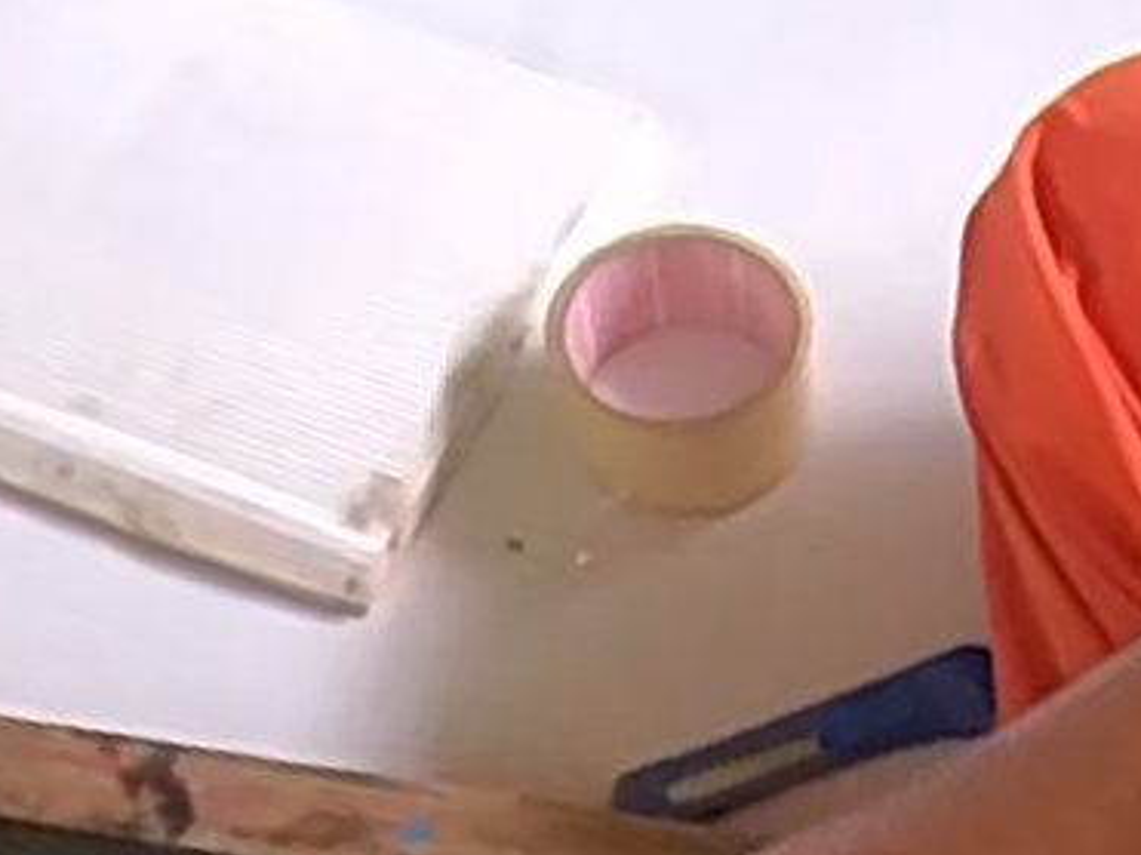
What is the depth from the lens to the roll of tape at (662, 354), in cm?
73.2
